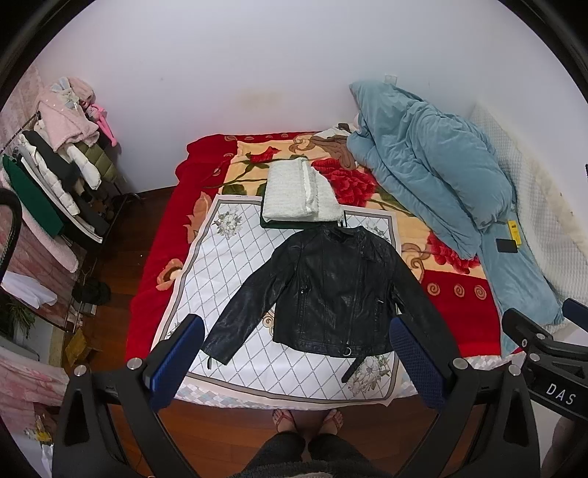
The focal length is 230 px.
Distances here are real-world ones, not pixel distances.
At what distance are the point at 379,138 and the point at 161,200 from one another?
64.88 inches

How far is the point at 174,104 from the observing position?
3.623 feet

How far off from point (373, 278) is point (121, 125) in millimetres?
1851

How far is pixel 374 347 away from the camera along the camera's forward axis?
635 mm

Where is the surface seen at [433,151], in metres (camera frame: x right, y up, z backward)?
(0.600, 0.407, -0.776)

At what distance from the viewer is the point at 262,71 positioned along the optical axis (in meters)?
1.011

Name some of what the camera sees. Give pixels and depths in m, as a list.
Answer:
- bed [162,272]: 0.819 m

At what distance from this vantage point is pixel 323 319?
27.66 inches

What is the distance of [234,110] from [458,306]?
1586 millimetres

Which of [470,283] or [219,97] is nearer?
[470,283]

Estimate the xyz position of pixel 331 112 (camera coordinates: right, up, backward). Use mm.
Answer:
(244, 850, -1255)

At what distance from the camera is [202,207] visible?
1.016 meters

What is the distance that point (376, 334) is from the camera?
0.660m

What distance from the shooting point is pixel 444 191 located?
805 mm

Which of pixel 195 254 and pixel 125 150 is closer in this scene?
pixel 195 254

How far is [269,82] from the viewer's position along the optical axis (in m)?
1.077

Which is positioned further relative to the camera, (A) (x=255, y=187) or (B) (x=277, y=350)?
(A) (x=255, y=187)

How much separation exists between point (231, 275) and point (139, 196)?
155.1 centimetres
